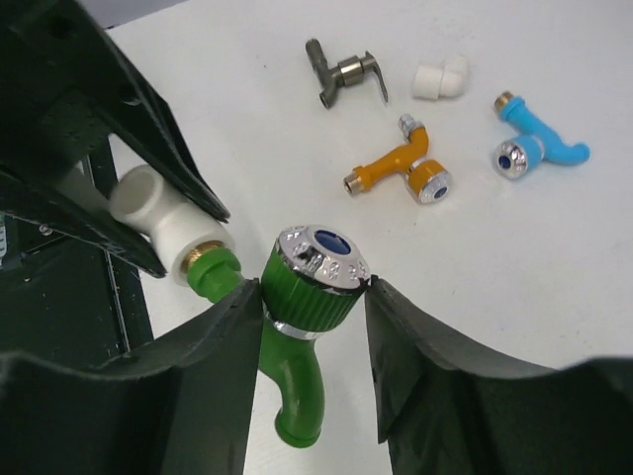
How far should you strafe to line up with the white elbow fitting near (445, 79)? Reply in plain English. The left/right displacement of the white elbow fitting near (445, 79) relative to the tool tip is 142 millimeters to the right.
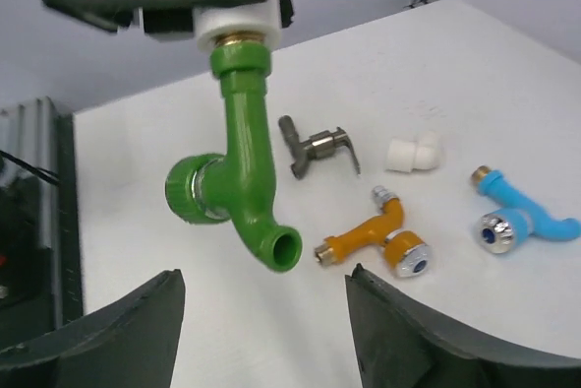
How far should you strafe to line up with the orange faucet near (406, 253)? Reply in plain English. The left/right displacement of the orange faucet near (406, 253) relative to the tool tip is 122 millimeters to the right.
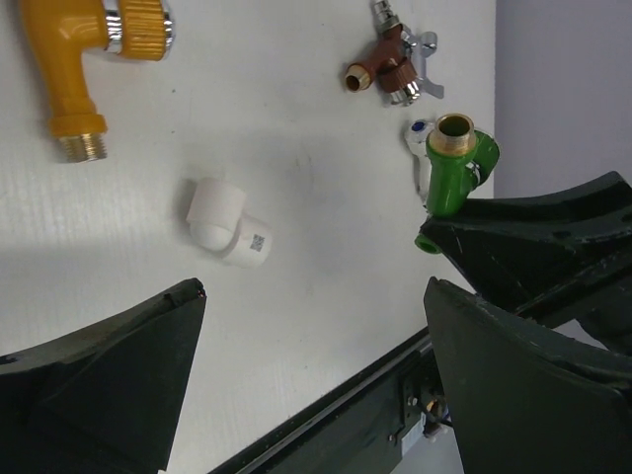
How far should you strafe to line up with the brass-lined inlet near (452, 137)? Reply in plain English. The left/right displacement of the brass-lined inlet near (452, 137) relative to the tool tip is 72 millimeters to the right.
